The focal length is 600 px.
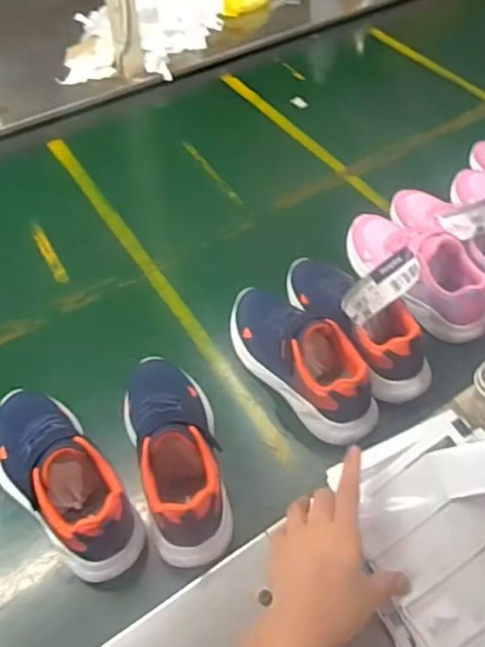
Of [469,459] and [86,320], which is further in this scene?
[86,320]

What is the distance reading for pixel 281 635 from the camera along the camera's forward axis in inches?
17.50

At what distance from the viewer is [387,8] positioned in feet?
4.288

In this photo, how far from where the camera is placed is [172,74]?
1.055 metres

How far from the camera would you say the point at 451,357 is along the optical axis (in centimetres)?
73.5

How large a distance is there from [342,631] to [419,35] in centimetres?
128.9

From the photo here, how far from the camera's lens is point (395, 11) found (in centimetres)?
131.0

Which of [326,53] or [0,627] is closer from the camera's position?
[0,627]

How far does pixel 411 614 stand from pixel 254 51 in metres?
1.005

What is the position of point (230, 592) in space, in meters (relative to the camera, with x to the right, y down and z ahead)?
(-0.010, 0.228, 0.535)

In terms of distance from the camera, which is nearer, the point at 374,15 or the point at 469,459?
the point at 469,459

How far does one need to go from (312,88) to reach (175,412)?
40.24 inches

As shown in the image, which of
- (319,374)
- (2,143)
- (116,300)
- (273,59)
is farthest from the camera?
(273,59)

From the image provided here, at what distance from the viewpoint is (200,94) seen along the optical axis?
106.2 cm

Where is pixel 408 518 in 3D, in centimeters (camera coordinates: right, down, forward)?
(14.6, 16.9, 54.3)

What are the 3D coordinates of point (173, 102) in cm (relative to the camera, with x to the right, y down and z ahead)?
(-12.6, -40.4, 105.6)

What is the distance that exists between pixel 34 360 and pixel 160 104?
1.733ft

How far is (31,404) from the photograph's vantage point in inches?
25.03

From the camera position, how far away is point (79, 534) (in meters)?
0.524

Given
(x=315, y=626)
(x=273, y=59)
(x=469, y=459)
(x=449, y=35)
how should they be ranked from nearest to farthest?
(x=315, y=626) < (x=469, y=459) < (x=273, y=59) < (x=449, y=35)

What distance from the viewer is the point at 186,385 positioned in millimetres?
657

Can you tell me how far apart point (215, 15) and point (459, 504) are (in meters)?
1.042

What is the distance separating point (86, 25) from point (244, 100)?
0.363 m
